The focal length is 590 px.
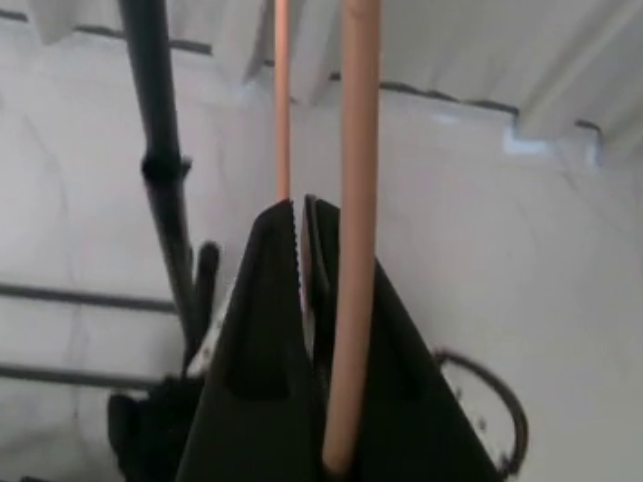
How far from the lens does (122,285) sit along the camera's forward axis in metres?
1.057

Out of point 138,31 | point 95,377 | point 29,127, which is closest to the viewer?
point 138,31

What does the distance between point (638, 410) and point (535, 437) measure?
0.220m

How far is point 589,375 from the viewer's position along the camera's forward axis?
1.174 m

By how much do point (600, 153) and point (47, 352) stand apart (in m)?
1.198

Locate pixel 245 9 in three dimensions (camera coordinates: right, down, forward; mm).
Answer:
(-144, -428, 1071)

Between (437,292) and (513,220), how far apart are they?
240mm

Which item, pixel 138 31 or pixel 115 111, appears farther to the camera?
pixel 115 111

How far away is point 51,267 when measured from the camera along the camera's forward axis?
104.2 cm

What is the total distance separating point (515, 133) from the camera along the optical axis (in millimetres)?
1319

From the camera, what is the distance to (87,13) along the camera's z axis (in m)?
1.165

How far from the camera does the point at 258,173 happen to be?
1.186 metres

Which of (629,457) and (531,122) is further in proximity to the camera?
(531,122)

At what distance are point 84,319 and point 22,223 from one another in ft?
0.745

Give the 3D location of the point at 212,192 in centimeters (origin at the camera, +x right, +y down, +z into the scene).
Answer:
(-22.0, -9.6, 115.4)

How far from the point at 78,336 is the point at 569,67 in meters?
1.020

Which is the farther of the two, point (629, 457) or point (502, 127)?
point (502, 127)

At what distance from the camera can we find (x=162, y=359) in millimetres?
1025

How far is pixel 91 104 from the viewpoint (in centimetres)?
116.3

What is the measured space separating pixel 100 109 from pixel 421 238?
70.3cm

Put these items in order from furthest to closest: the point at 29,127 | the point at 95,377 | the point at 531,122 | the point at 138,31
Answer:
1. the point at 531,122
2. the point at 29,127
3. the point at 95,377
4. the point at 138,31

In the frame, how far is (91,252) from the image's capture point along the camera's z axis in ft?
3.494

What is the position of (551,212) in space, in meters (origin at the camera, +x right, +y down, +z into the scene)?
(0.471, -0.059, 1.284)
